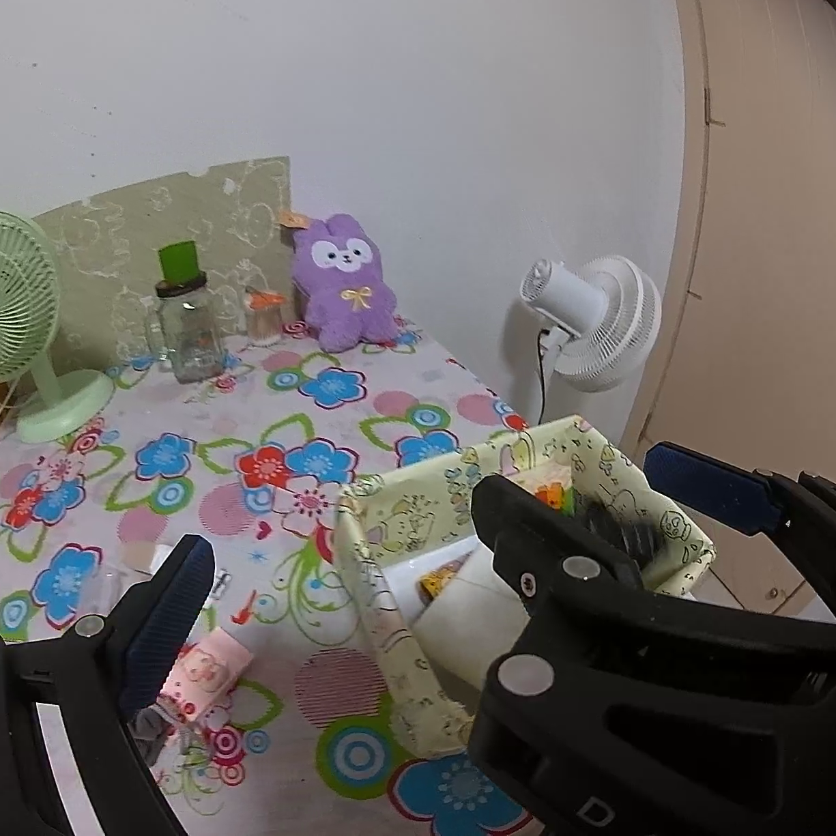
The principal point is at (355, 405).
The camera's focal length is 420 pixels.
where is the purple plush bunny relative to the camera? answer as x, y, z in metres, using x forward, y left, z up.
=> (0.565, 0.036, 0.228)
